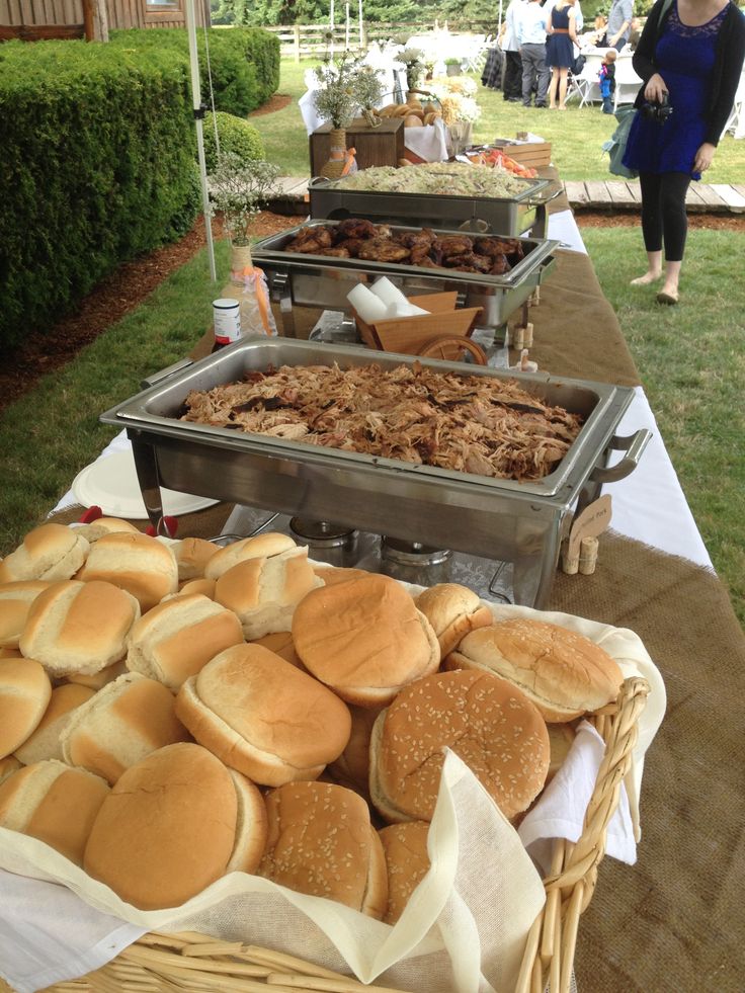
(1) How broad is the bread roll seen at (465, 731), in meters?
Solution: 0.11m
(2) Which is bigger in real life, the stainless steel chafing dish seen at (377, 478) or the pulled pork seen at (397, 417)?
Solution: the stainless steel chafing dish
(3) Between the bread roll seen at (465, 731) and the stainless steel chafing dish seen at (377, 478), what's the distance, in meters?
Solution: 0.35m
(4) Which of the two, the bread roll seen at (465, 731) or the wooden crate seen at (362, 142), is further from the camera?
Solution: the wooden crate
